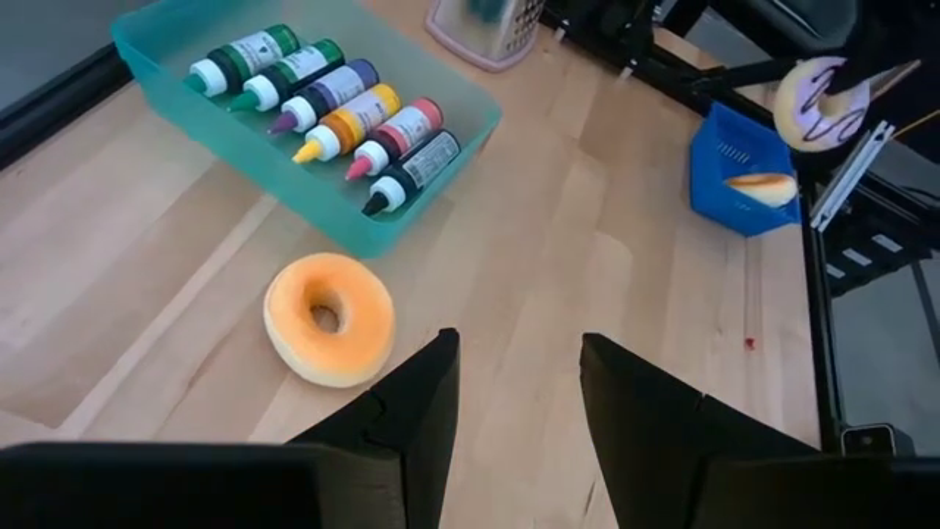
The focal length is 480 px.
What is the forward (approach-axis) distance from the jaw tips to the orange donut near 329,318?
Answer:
211 millimetres.
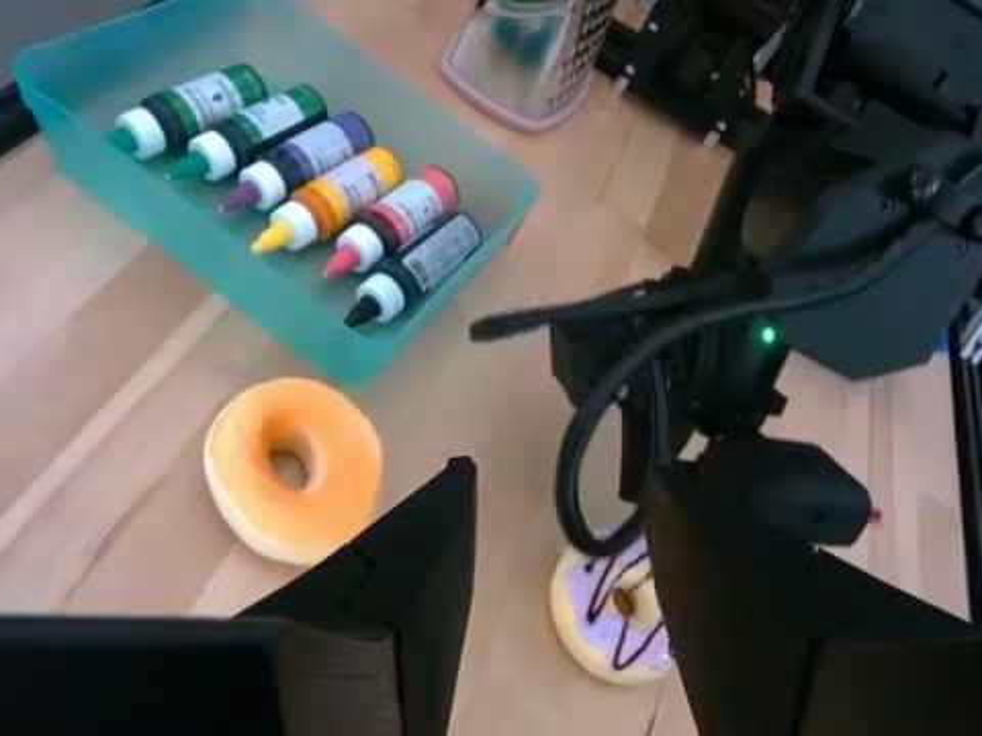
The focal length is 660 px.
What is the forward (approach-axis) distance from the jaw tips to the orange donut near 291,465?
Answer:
209 millimetres.
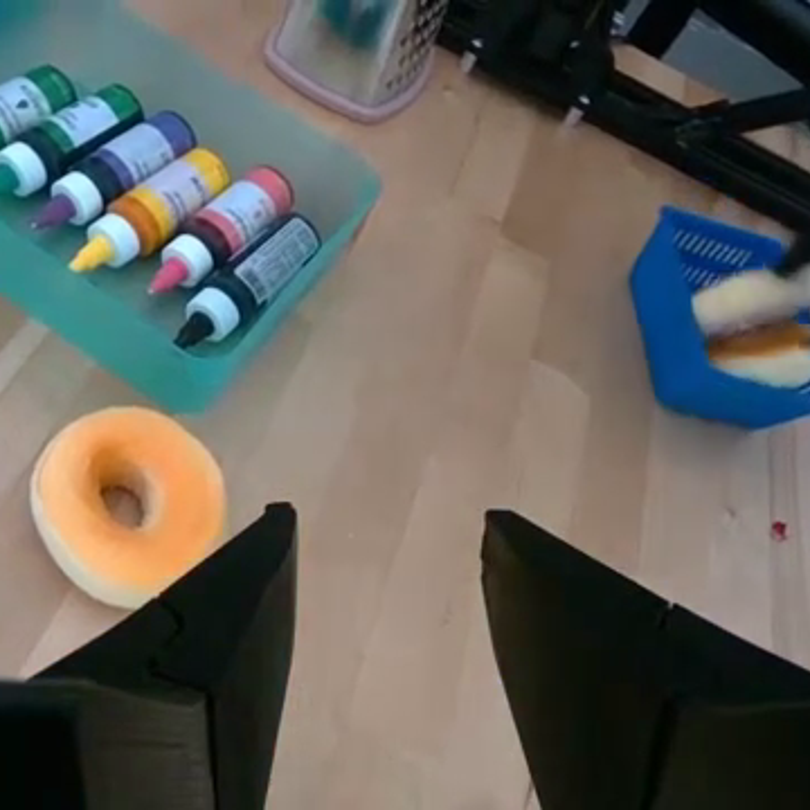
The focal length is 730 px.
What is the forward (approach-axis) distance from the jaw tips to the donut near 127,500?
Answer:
213 millimetres.
